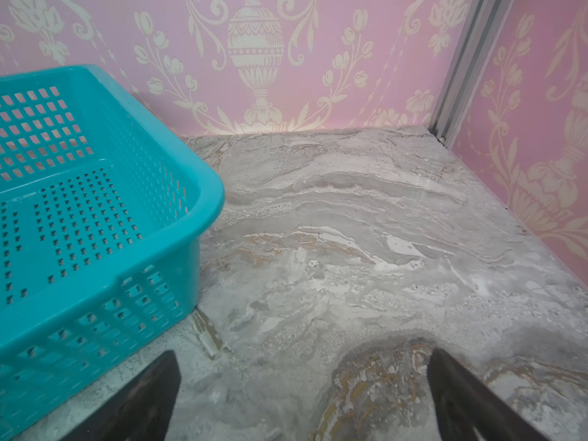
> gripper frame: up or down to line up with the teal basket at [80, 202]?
down
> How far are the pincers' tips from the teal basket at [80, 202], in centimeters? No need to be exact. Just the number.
34
